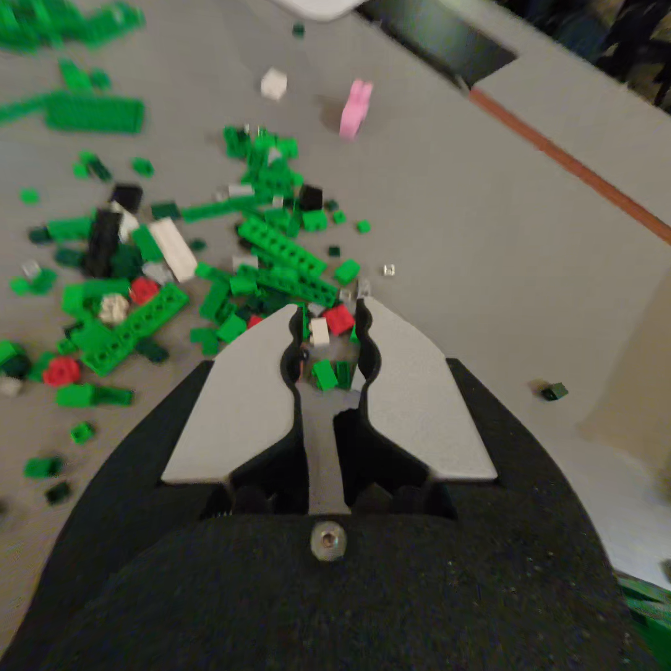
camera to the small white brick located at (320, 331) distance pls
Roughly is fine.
19 centimeters from the camera.
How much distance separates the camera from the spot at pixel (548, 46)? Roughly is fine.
It's 36 centimeters away.
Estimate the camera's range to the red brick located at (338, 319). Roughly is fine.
Roughly 20 centimeters from the viewpoint.
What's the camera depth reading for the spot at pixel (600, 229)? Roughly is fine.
The spot at pixel (600, 229) sits about 26 centimeters away.
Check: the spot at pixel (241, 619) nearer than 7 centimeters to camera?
Yes
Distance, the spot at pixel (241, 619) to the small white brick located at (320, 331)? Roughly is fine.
Just about 15 centimeters.
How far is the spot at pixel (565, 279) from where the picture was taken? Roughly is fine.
The depth is 24 centimeters.
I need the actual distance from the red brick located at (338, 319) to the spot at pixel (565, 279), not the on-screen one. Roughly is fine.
Looks like 18 centimeters.
